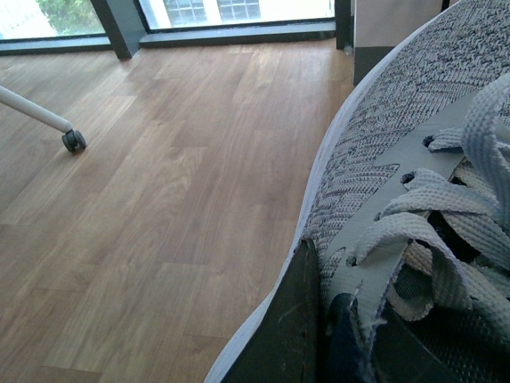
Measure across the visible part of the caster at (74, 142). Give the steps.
Actual span ≈ 5.9 cm
Edges: (69, 131), (78, 150)
Span in the image = √((78 - 69)² + (150 - 131)²) = 21 px
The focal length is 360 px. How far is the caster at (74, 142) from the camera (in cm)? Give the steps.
Distance from the camera = focal length · actual span / span in the image = 360 · 5.9 / 21 = 101.1 cm
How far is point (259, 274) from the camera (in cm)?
65.7
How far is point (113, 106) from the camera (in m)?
1.155
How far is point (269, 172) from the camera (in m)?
0.841
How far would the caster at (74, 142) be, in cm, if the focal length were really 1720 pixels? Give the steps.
Distance from the camera = focal length · actual span / span in the image = 1720 · 5.9 / 21 = 483.2 cm
